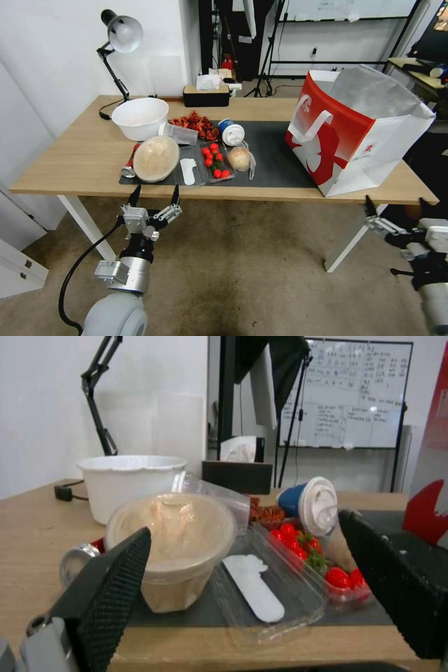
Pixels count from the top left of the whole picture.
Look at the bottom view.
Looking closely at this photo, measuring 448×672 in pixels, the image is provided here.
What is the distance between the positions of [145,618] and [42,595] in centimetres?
12.7

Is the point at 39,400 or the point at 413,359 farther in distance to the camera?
the point at 413,359

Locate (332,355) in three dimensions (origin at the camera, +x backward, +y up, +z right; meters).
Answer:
(-2.427, 1.232, 1.167)

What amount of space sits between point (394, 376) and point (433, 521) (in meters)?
2.838

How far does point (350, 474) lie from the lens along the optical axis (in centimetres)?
305.9

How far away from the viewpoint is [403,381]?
2.565 meters

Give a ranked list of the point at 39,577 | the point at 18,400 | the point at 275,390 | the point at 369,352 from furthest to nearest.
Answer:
the point at 369,352, the point at 275,390, the point at 18,400, the point at 39,577

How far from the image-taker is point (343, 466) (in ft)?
9.940

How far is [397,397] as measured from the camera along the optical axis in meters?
2.595

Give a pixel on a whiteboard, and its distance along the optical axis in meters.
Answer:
(345,397), 2.535 meters

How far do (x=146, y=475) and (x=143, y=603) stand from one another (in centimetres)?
20.6

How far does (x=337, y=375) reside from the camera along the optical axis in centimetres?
247.4

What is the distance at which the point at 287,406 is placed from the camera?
8.177 feet

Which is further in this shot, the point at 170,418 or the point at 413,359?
the point at 413,359

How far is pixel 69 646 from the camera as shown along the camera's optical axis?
62 mm

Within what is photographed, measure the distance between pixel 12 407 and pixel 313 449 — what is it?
2.614 metres

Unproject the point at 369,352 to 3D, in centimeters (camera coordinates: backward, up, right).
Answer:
(-246.1, 127.5, 158.3)

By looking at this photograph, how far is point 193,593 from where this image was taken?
0.765ft
